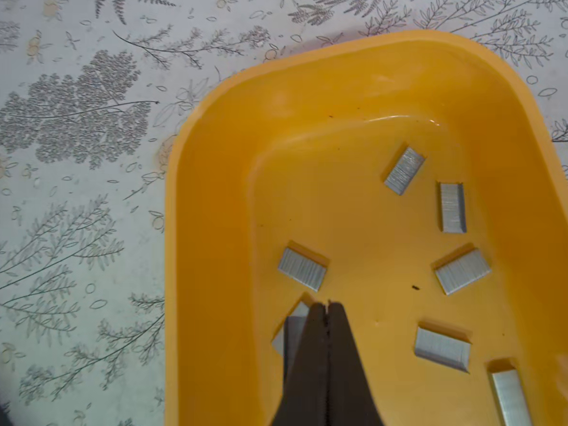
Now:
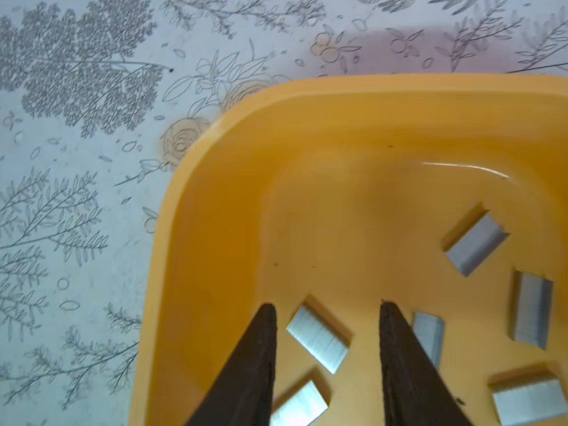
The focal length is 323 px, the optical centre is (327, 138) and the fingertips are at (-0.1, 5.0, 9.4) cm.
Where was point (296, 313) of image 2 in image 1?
[283, 255]
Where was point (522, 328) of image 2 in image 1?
[448, 222]
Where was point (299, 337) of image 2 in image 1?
[288, 272]
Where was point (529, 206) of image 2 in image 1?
[436, 134]
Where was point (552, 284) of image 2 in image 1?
[462, 186]
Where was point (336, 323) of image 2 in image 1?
[314, 255]
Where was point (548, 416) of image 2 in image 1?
[477, 278]
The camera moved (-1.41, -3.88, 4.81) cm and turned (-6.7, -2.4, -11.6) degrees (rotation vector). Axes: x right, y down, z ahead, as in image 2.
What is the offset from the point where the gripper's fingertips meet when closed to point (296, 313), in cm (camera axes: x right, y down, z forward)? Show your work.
Same point in image 1: (283, 255)
Lens distortion: small
With the camera's turn undone = (283, 255) rotated by (6.7, 2.4, 11.6) degrees = (280, 204)
Shift in y = 204 - 313 = -109 px
Pixels from centre = 204 - 138 = 66 px
Depth = (focal length · move down - pixels from centre · move ahead) / shift = (323 · (-3.88) - 66 · 4.81) / (-109) = (-1253.24 - 317.46) / (-109) = -1570.7 / (-109) = 14.4 cm
Right of the camera ≈ -1.4 cm
Down from the camera ≈ 7.3 cm
From the fingertips = (right, down, depth) - fingertips = (-1.4, 7.3, 14.4) - (-0.1, 5.0, 9.4) = (-1.3, 2.3, 5.0) cm
Is that point where the fingertips would close? no
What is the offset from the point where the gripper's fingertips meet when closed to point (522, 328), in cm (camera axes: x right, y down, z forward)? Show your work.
Same point in image 1: (448, 222)
Lens distortion: small
With the camera's turn undone = (448, 222) rotated by (6.7, 2.4, 11.6) degrees = (445, 207)
Shift in y = 207 - 328 = -121 px
Pixels from centre = 207 - 138 = 69 px
Depth = (focal length · move down - pixels from centre · move ahead) / shift = (323 · (-3.88) - 69 · 4.81) / (-121) = (-1253.24 - 331.89) / (-121) = -1585.13 / (-121) = 13.1 cm
Right of the camera ≈ 7.9 cm
Down from the camera ≈ 7.2 cm
From the fingertips = (right, down, depth) - fingertips = (7.9, 7.2, 13.1) - (-0.1, 5.0, 9.4) = (8.0, 2.2, 3.7) cm
Is that point where the fingertips would close? no
